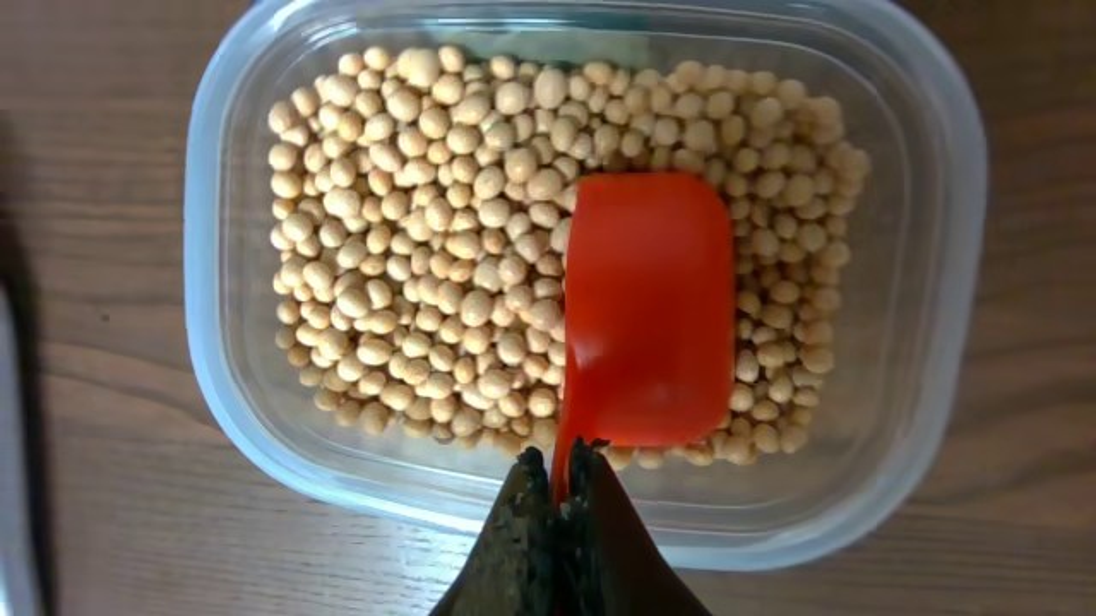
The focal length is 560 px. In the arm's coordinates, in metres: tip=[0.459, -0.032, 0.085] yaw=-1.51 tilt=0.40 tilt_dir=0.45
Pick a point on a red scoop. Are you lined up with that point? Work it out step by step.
Red scoop: pixel (651, 300)
Spot straight below the gripper: (588, 388)
Error right in the image: about 0.018 m
Error up in the image: about 0.035 m
Image right, in the arm's axes = (cos(yaw), sin(yaw)) = (cos(-1.51), sin(-1.51)) = (0.061, -0.998)
Image up, in the arm's axes = (-sin(yaw), cos(yaw)) = (0.998, 0.061)
Move = error right * image right + error up * image up = 0.018 * (0.061, -0.998) + 0.035 * (0.998, 0.061) = (0.036, -0.016) m
New position = tip + move = (0.459, -0.032) + (0.036, -0.016) = (0.495, -0.048) m
Distance to move = sqrt(0.036^2 + (-0.016)^2) = 0.039 m
Lined up (within 0.02 m)? 0.039 >= 0.02, so no
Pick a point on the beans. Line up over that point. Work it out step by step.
Beans: pixel (411, 257)
Spot straight below the gripper: (588, 388)
Error right in the image: about -0.037 m
Error up in the image: about 0.044 m
Image right, in the arm's axes = (cos(yaw), sin(yaw)) = (cos(-1.51), sin(-1.51)) = (0.061, -0.998)
Image up, in the arm's axes = (-sin(yaw), cos(yaw)) = (0.998, 0.061)
Move = error right * image right + error up * image up = -0.037 * (0.061, -0.998) + 0.044 * (0.998, 0.061) = (0.042, 0.040) m
New position = tip + move = (0.459, -0.032) + (0.042, 0.040) = (0.501, 0.008) m
Distance to move = sqrt(0.042^2 + 0.040^2) = 0.058 m
Lined up already (within 0.02 m)? 0.058 >= 0.02, so no
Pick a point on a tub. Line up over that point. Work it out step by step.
Tub: pixel (225, 343)
Spot straight below the gripper: (588, 388)
Error right in the image: about -0.081 m
Error up in the image: about 0.024 m
Image right, in the arm's axes = (cos(yaw), sin(yaw)) = (cos(-1.51), sin(-1.51)) = (0.061, -0.998)
Image up, in the arm's axes = (-sin(yaw), cos(yaw)) = (0.998, 0.061)
Move = error right * image right + error up * image up = -0.081 * (0.061, -0.998) + 0.024 * (0.998, 0.061) = (0.019, 0.082) m
New position = tip + move = (0.459, -0.032) + (0.019, 0.082) = (0.478, 0.050) m
Distance to move = sqrt(0.019^2 + 0.082^2) = 0.084 m
Lined up already (within 0.02 m)? 0.084 >= 0.02, so no
